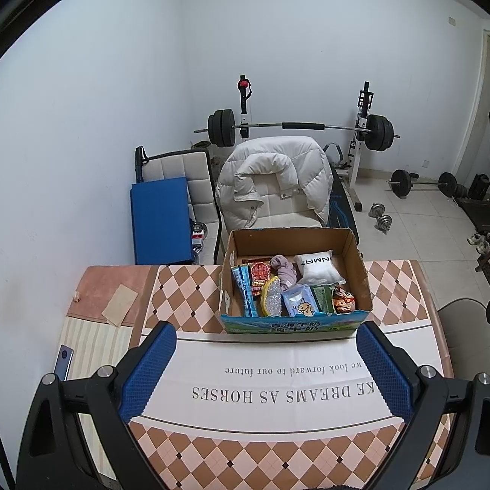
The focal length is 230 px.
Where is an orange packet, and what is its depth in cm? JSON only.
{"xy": [343, 300], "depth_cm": 54.7}
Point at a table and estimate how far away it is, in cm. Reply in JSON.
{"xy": [264, 452], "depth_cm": 37.1}
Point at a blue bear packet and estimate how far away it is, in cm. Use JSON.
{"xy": [301, 303], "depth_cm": 56.0}
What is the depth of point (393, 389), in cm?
7.0
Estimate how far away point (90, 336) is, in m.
0.539
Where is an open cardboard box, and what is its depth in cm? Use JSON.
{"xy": [358, 264], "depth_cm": 56.6}
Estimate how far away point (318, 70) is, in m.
1.483
